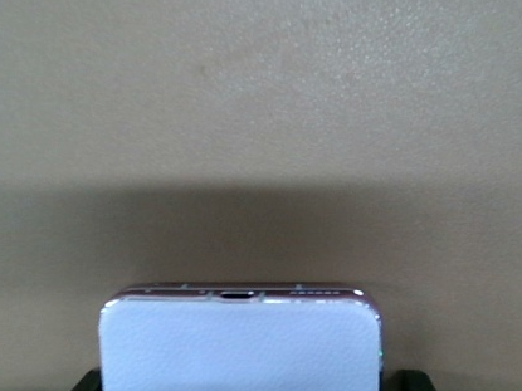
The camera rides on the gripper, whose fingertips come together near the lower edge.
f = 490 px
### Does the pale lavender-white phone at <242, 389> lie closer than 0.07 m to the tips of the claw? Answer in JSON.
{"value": true}

